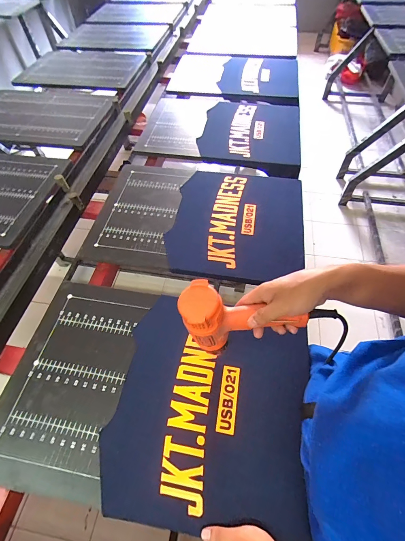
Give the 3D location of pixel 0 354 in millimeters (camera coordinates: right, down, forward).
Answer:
(-459, 191, 609)

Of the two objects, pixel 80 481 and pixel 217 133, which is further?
pixel 217 133

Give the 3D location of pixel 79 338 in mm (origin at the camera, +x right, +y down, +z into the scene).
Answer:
(-275, 150, 597)

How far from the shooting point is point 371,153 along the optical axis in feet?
7.77

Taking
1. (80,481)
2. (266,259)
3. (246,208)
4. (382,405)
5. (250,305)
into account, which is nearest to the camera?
(382,405)

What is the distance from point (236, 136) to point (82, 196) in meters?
0.62

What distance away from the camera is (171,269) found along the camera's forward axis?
699mm

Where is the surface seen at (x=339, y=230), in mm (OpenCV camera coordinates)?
(1012, -291, 1972)

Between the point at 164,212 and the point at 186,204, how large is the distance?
0.08 m

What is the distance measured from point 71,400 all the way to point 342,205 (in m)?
2.17

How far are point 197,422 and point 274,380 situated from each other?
174 millimetres

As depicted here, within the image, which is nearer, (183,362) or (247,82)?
(183,362)

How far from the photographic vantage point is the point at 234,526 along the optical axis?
16.22 inches

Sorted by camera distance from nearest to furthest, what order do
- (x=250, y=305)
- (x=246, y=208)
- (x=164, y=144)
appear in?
1. (x=250, y=305)
2. (x=246, y=208)
3. (x=164, y=144)

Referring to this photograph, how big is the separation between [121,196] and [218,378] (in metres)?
0.65

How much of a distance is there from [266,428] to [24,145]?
1.28 metres

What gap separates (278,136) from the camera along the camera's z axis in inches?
41.30

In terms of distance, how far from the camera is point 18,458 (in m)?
0.48

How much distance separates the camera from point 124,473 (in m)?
0.46

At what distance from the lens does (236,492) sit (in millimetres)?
445

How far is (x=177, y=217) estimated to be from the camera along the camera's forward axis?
0.80 m

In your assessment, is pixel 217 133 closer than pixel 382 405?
No

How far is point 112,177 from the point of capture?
3.716 feet
